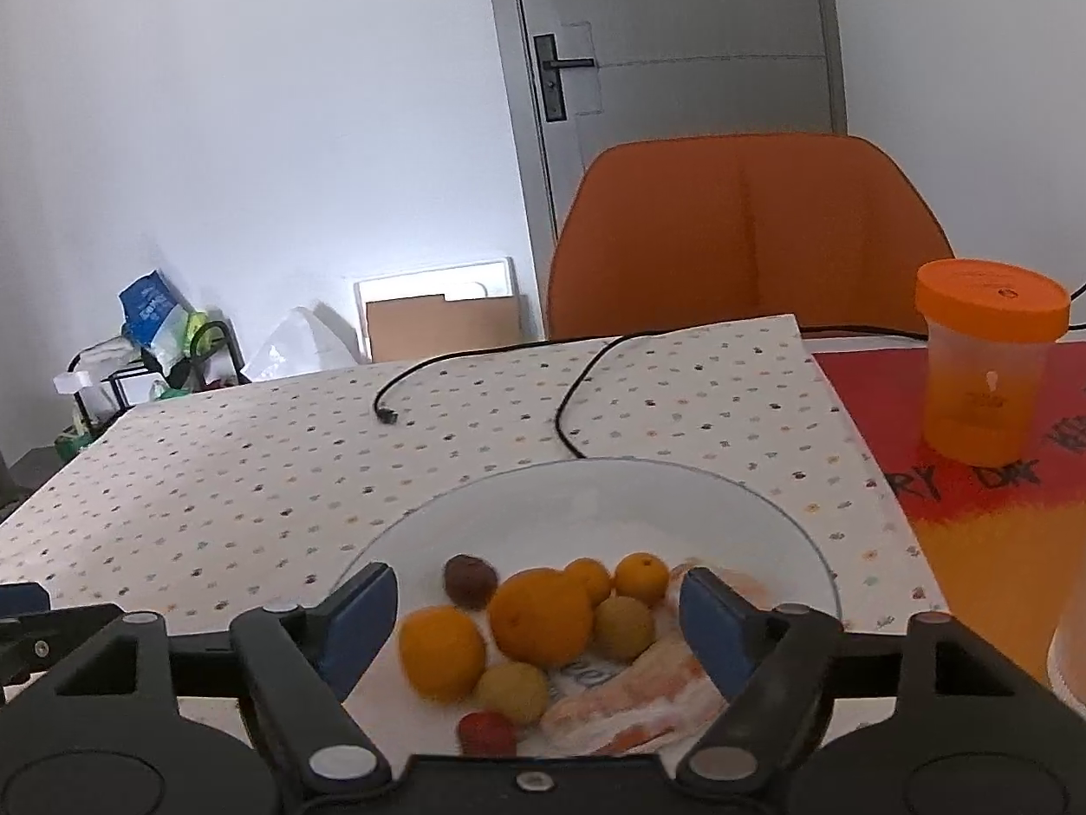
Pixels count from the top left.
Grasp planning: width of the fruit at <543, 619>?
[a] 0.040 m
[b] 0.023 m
[a] 0.040 m
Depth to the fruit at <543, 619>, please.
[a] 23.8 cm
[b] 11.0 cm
[a] 23.8 cm
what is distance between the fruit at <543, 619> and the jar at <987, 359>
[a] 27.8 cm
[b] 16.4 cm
[a] 27.8 cm
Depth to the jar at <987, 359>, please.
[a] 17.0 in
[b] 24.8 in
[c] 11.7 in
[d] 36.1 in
[c] 11.7 in
